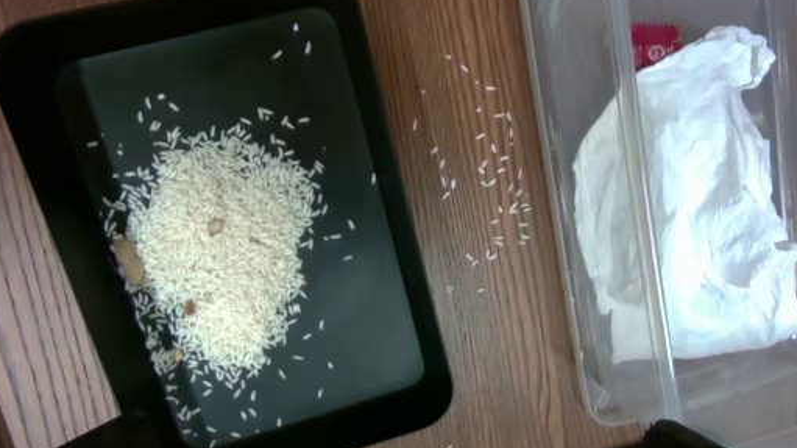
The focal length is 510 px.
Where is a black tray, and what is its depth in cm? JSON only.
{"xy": [184, 42], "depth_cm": 29.1}
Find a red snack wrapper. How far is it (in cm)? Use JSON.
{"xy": [655, 38], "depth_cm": 29.2}
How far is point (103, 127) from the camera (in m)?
0.291
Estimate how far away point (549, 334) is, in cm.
35.8
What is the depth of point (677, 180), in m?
0.311
